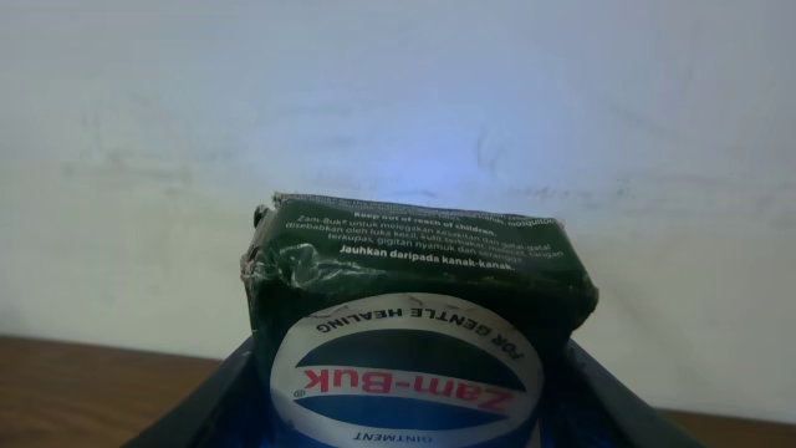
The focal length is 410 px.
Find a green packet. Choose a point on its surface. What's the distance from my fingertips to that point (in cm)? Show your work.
Where the fingertips would meet: pixel (393, 370), depth ≈ 9.5 cm
Green packet: pixel (421, 304), depth ≈ 6.6 cm
Forward = object depth - fingertip depth = 6.6 - 9.5 = -2.9 cm
Right of the fingertips ≈ 0.5 cm
Down from the fingertips ≈ -2.1 cm
Distance = sqrt(forward^2 + right^2 + down^2) = sqrt((-2.9)^2 + 0.5^2 + (-2.1)^2) = 3.6 cm
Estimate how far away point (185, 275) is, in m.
0.253
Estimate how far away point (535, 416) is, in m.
0.082
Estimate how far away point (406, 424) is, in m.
0.077
